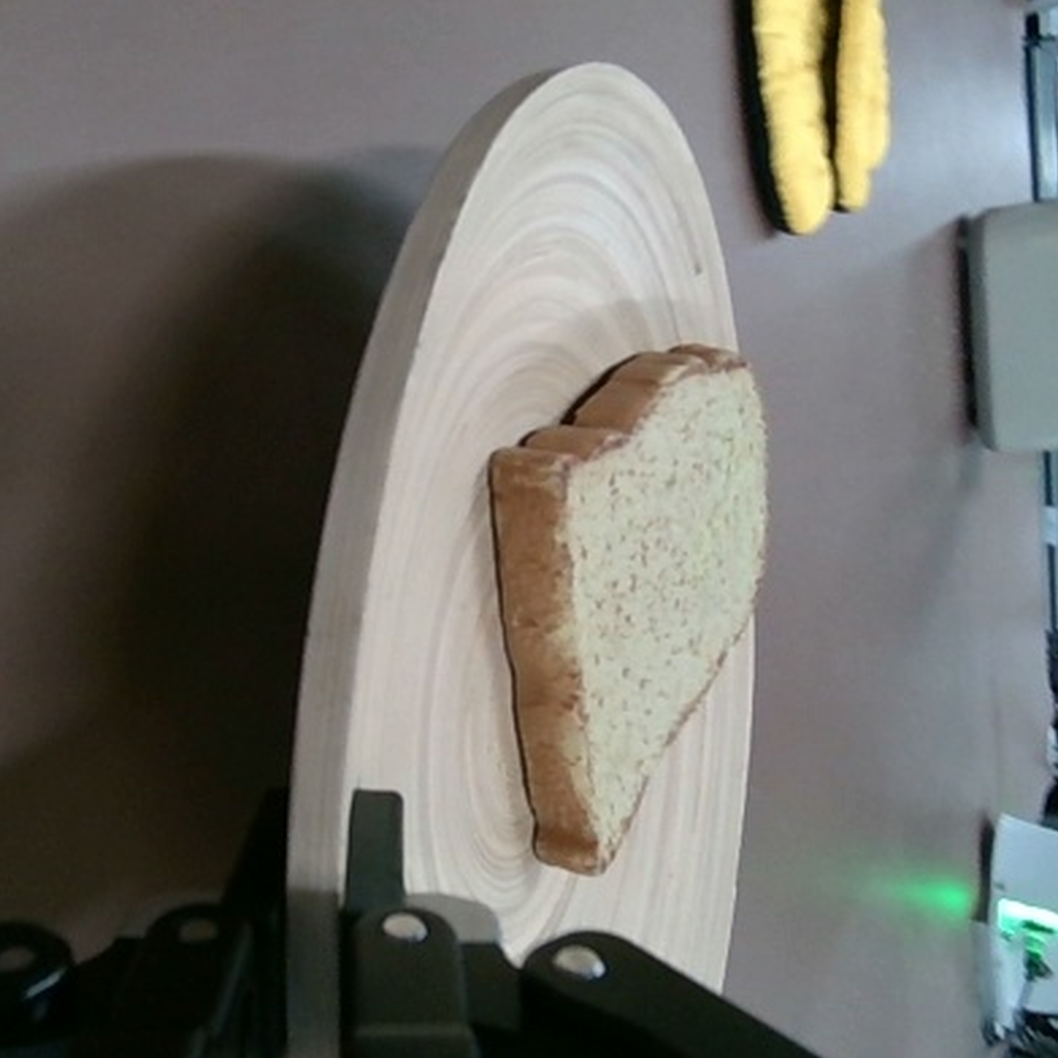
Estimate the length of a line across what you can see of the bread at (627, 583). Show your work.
Real size: about 10.8 cm
Endpoints: (627, 361), (627, 823)
Size in pixels = 823 - 361 = 462 px
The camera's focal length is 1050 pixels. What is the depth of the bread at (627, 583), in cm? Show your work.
Distance = focal length * real size / size in pixels = 1050 * 10.8 / 462 = 24.5 cm
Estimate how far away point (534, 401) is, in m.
0.225
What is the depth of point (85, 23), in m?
0.203
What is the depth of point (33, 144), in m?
0.194
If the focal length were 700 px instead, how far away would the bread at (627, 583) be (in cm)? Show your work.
Distance = focal length * real size / size in pixels = 700 * 10.8 / 462 = 16.4 cm
